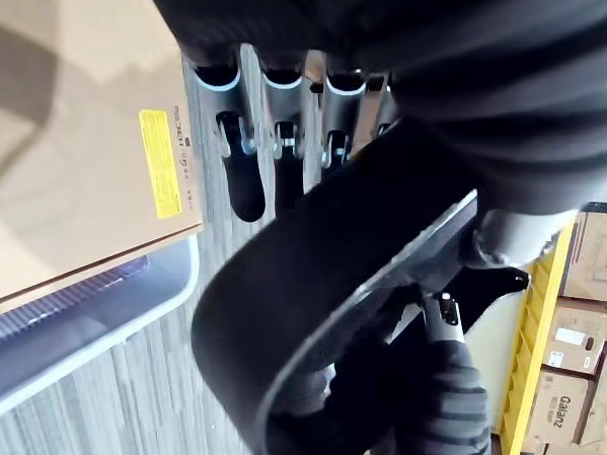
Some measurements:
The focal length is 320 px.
distance camera to point x=196, y=390 - 1109 millimeters
point x=603, y=38 range from camera - 49 millimeters
distance camera to point x=561, y=50 - 52 millimeters
real distance point x=561, y=50 to point x=196, y=390 - 1290 millimeters
line length point x=436, y=294 to point x=603, y=38 - 153 millimeters
measured distance point x=179, y=222 to point x=383, y=268 - 301 millimeters
shallower of point x=99, y=226 and point x=436, y=294 - Point x=436, y=294
camera-to-point x=383, y=268 distance - 92 millimeters
